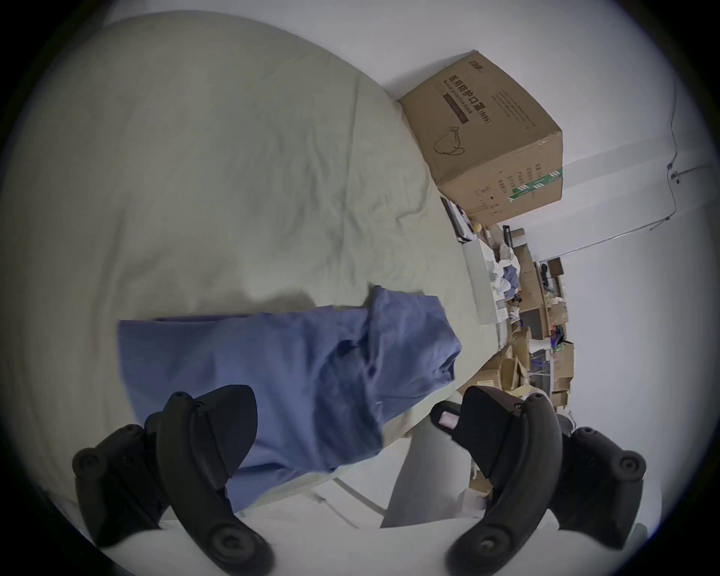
### Has point (374, 328) got more than 500 mm of space between it and the camera? Answer yes or no.
No

### Tell me the distance between point (422, 401) and point (449, 260). (in millimeters)
359 mm

### Estimate the real-world distance between point (447, 167) and point (374, 328). (in millimeters)
656 mm

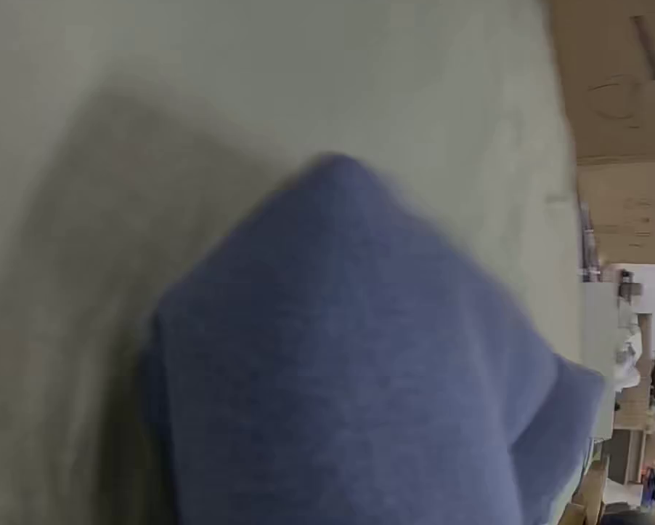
### Has point (600, 106) got more than 300 mm of space between it and the camera? Answer yes or no.
Yes

### Tell me the distance between point (323, 97) and point (460, 158). (in millimeters)
87 mm

### Estimate the real-world distance between point (640, 388) and point (600, 106). (in millimeters)
1275 mm

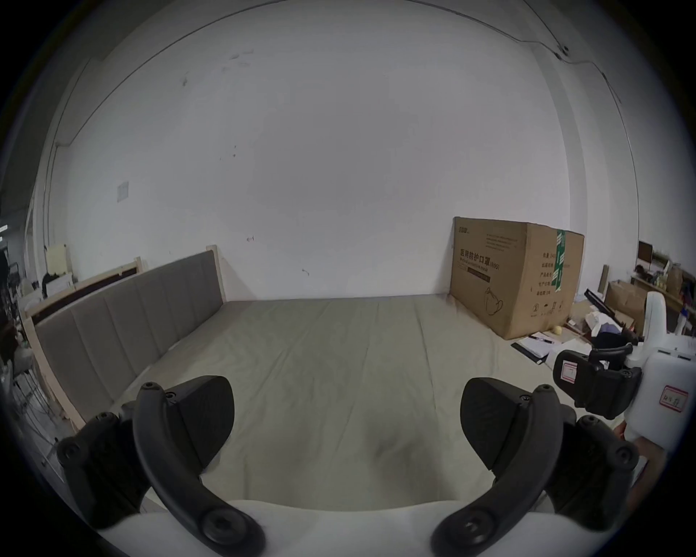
### Has point (317, 424) got more than 300 mm of space between it and the camera? Answer yes or no.
Yes

### Tell me the distance between point (216, 311) and point (226, 242). (in millimeters)
433 mm

### Estimate the real-world distance between point (387, 338) and point (317, 424). (in millimeters)
457 mm

